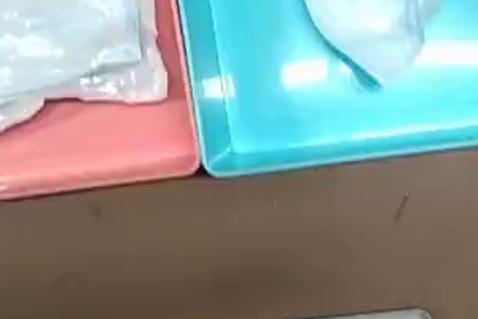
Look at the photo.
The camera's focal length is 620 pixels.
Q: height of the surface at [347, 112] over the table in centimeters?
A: 0.0
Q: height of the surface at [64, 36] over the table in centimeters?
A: 3.7
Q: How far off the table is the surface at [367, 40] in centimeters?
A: 2.6
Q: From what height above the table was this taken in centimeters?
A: 59.0
